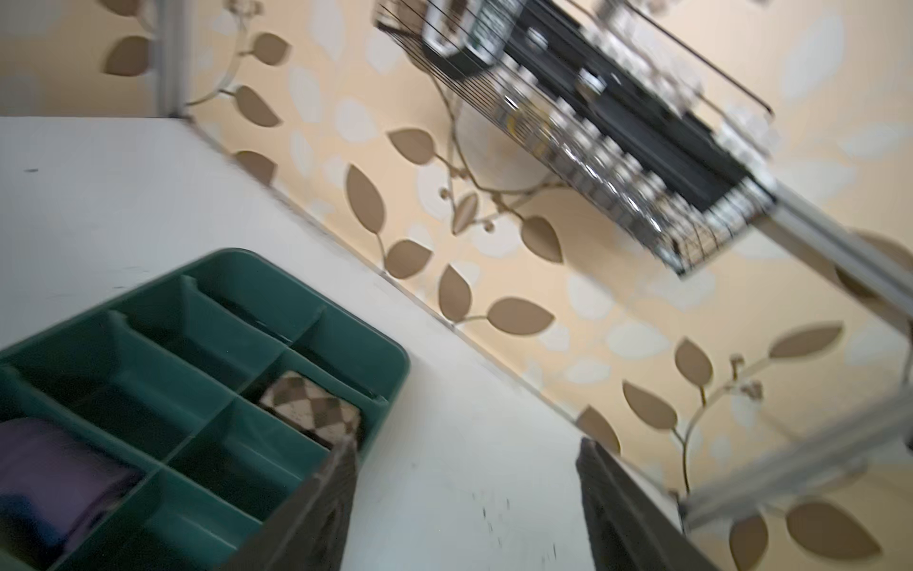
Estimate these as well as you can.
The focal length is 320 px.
Horizontal alignment with the green divided tray at (397, 358) requires moving which way, left or right? Left
What forward distance along the gripper's axis separates the fingertips from the green divided tray at (397, 358) (centimeters)? Roughly 22.9 cm
How far across, left or right, is the tan argyle sock at (312, 408) from the jaws (centimeters)? Left by 14.1 cm
